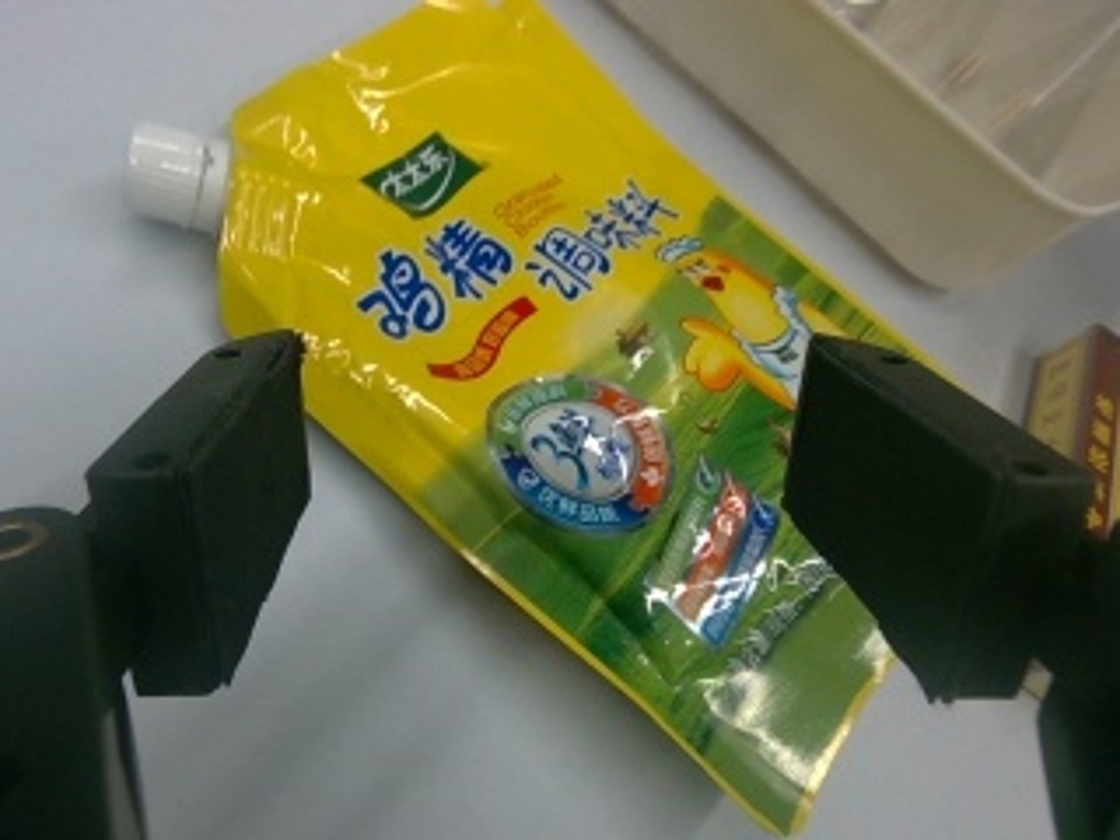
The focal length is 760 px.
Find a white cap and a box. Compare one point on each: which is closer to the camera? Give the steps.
White cap: at (176, 162), depth: about 16.0 cm
Box: at (1114, 411), depth: about 22.1 cm
Depths: 16.0 < 22.1
Closer: white cap
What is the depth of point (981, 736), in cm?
18.5
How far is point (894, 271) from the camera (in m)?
0.26
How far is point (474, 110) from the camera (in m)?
0.22
